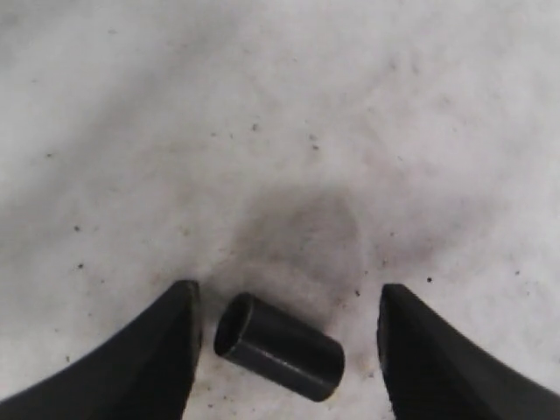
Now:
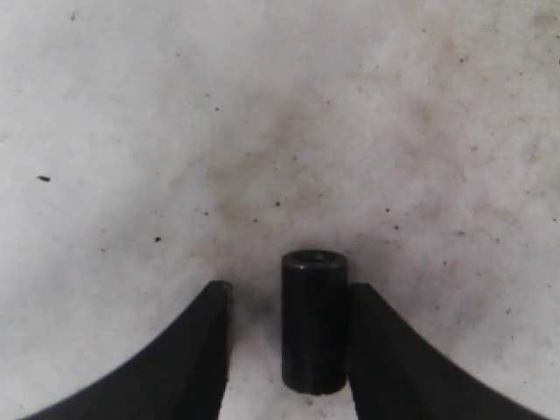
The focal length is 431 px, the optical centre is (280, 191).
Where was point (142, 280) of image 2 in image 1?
out of view
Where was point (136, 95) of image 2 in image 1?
out of view
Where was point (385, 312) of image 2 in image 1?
on the gripper
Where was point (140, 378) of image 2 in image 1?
on the gripper
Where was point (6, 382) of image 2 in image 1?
out of view
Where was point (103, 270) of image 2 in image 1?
out of view
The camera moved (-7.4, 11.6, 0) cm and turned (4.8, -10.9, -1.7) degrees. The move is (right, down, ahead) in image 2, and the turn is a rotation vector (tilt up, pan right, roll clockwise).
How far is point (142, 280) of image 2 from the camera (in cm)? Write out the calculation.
In image 1: out of view, so can't triangulate
Estimated depth ~ 12.0 cm
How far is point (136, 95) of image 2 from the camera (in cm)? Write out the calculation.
In image 1: out of view, so can't triangulate
Estimated depth ~ 11.5 cm
